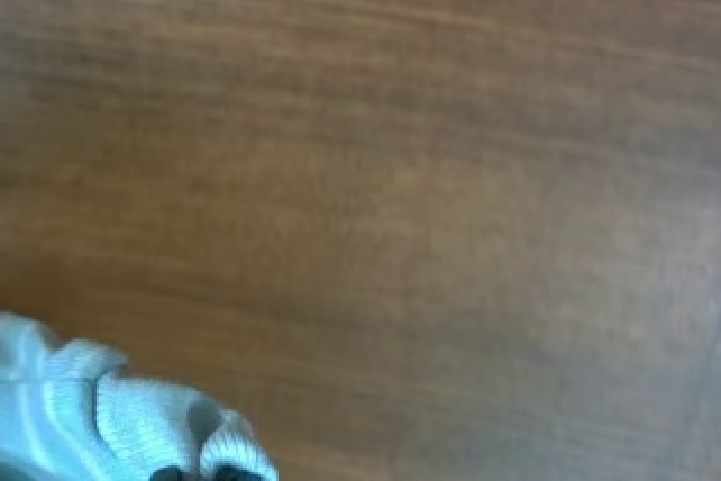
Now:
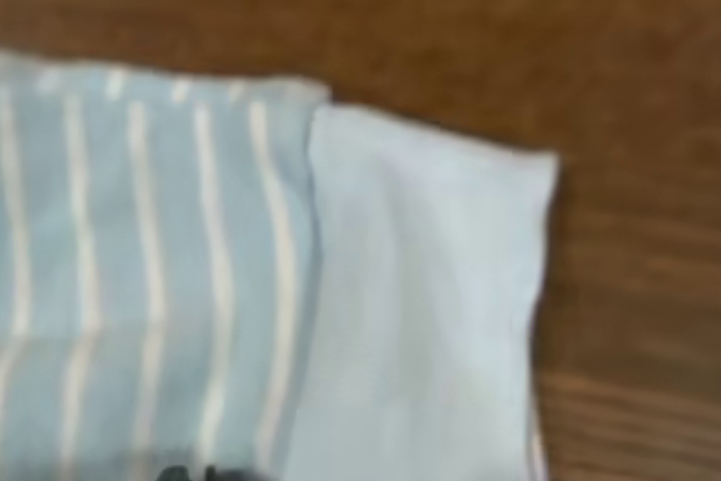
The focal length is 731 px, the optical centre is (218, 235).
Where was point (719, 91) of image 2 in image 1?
out of view
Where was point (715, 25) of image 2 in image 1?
out of view
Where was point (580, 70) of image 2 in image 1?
out of view
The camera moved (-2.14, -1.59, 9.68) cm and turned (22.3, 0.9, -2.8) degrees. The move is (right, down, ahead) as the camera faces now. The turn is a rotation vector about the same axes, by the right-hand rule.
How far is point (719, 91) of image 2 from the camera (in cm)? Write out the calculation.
In image 1: out of view, so can't triangulate
Depth by eye ≈ 11.1 cm
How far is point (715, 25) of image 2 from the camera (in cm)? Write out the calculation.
In image 1: out of view, so can't triangulate
Depth by eye ≈ 11.3 cm
